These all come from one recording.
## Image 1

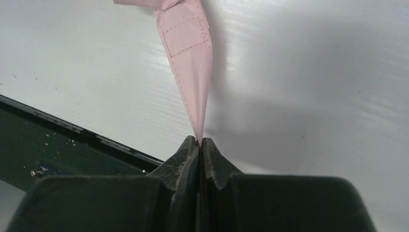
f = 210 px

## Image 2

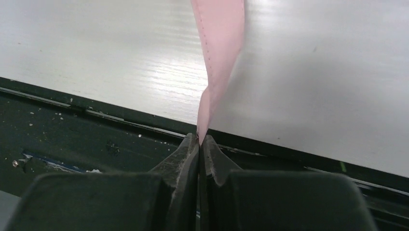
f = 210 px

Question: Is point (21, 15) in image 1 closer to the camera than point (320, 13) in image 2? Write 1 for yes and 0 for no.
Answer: 0

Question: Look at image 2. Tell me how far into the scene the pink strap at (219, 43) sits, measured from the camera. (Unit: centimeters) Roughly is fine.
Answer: 14

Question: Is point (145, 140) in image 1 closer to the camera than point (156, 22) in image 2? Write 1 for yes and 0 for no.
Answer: 0

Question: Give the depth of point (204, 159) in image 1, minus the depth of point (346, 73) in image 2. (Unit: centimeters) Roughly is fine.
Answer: -3

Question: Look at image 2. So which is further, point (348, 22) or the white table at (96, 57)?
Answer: white table at (96, 57)

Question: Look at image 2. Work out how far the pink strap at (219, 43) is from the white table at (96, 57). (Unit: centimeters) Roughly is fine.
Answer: 10

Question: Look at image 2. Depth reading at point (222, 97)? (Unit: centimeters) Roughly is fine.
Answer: 15

